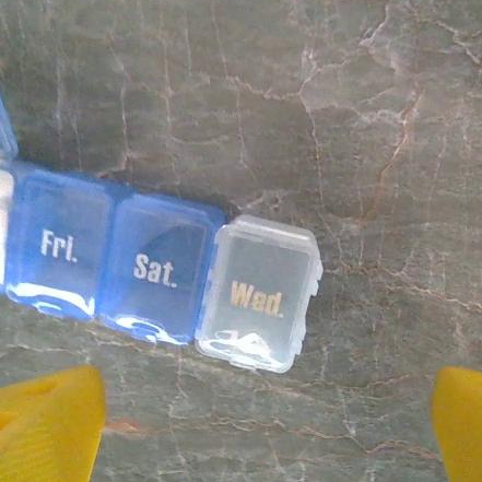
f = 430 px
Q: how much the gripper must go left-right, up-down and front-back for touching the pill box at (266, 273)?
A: 0.001 metres to the left / 0.010 metres up / 0.031 metres forward.
